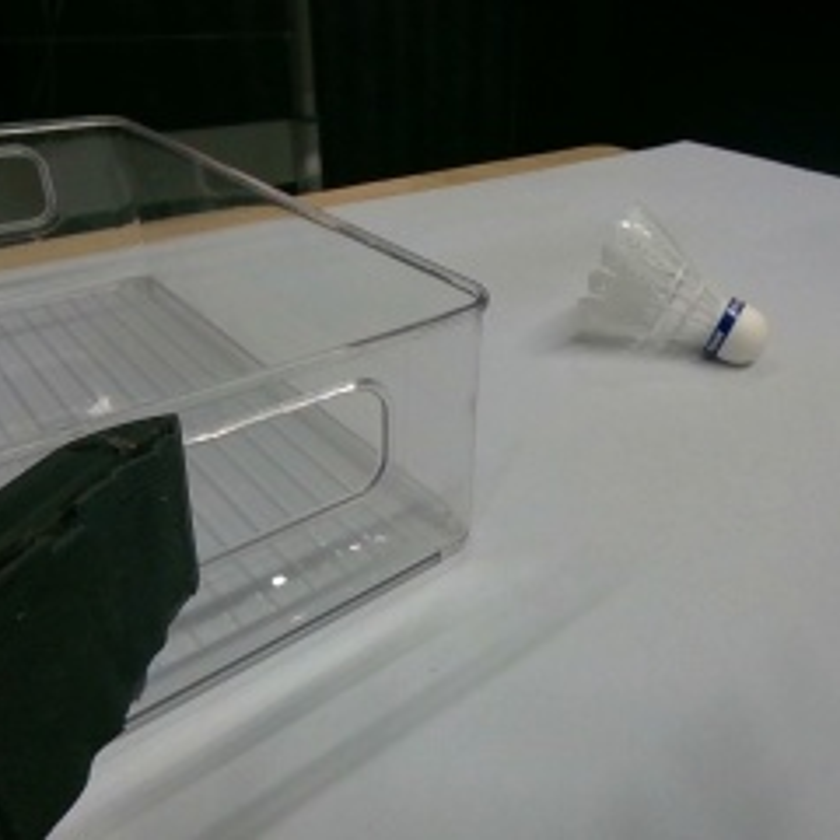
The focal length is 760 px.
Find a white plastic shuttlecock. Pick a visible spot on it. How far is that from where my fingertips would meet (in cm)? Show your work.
Where the fingertips would meet: at (558, 471), depth ≈ 11.4 cm
White plastic shuttlecock: at (649, 306), depth ≈ 33.3 cm
Forward = object depth - fingertip depth = 33.3 - 11.4 = 21.9 cm
Right of the fingertips ≈ 5.8 cm
Down from the fingertips ≈ -5.8 cm
Total distance = √(forward² + right² + down²) = √(21.9² + 5.8² + (-5.8)²) = 23.4 cm
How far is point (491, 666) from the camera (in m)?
0.189
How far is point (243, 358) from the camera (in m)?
0.317
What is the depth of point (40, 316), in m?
0.340
